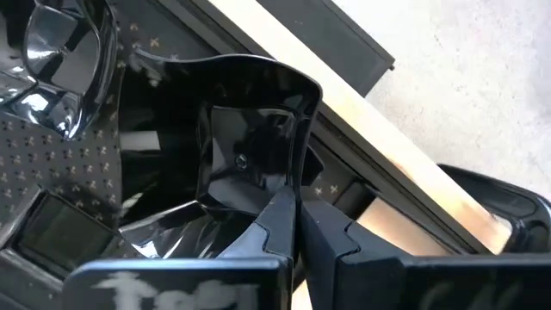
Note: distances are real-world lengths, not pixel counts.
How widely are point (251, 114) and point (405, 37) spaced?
104.2 centimetres

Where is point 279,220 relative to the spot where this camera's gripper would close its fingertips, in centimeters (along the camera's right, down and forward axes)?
(-0.9, 0.0, -3.4)

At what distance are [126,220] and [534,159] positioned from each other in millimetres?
1445

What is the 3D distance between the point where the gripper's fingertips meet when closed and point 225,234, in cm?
4.7

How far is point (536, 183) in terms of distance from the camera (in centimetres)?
110.3

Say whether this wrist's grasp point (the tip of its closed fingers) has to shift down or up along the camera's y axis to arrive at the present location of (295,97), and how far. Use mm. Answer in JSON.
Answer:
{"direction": "up", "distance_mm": 41}

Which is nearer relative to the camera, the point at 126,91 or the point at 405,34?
the point at 126,91

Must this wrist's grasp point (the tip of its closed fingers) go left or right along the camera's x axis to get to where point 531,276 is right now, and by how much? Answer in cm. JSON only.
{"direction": "right", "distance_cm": 2.2}

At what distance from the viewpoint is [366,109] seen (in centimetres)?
18.9

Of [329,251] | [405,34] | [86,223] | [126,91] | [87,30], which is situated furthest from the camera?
[405,34]

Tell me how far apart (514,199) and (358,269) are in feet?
0.767

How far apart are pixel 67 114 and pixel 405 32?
1071mm

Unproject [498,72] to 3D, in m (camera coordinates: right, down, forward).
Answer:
(0.826, -0.299, 1.023)

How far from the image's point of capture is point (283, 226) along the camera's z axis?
7.2cm

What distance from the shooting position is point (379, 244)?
0.210ft

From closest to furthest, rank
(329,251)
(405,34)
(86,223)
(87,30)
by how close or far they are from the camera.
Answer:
(329,251)
(87,30)
(86,223)
(405,34)

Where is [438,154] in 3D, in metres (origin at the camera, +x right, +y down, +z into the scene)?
(0.621, 0.003, 1.052)

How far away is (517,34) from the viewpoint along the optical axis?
1011 millimetres

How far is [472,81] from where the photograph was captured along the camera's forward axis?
101.7cm

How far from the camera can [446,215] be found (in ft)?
0.649

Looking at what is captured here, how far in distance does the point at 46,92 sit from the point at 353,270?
0.202 metres

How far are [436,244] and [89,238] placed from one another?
26.0 centimetres

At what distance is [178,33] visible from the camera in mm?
181

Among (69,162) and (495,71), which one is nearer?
(69,162)

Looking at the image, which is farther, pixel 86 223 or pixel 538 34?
pixel 538 34

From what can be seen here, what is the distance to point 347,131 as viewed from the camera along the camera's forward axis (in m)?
0.183

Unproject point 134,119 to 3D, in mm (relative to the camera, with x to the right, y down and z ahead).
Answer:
(-65, -16, 129)
